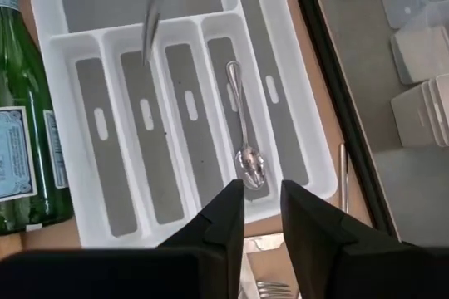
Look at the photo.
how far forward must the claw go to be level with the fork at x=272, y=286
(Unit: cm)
18.1 centimetres.
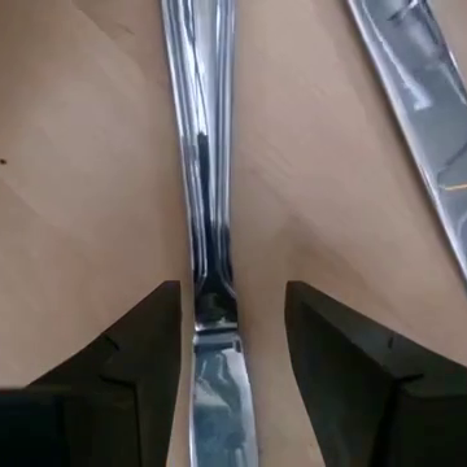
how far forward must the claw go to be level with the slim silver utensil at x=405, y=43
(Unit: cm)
2.7 centimetres.
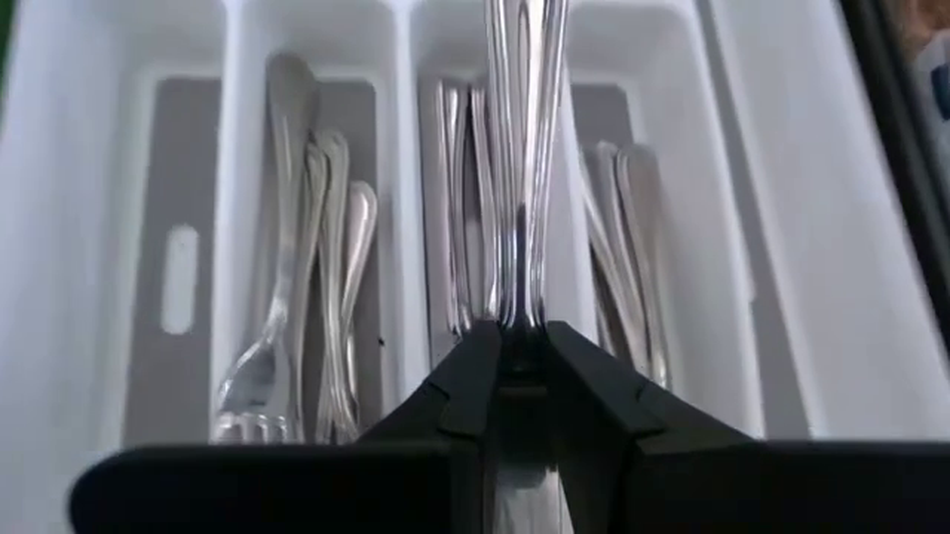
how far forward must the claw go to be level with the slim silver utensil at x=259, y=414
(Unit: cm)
3.6 centimetres.
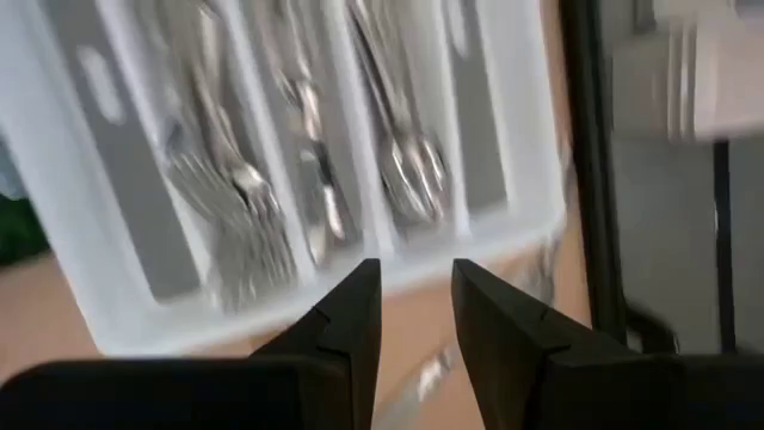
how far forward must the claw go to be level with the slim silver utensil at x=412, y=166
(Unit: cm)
15.5 centimetres.
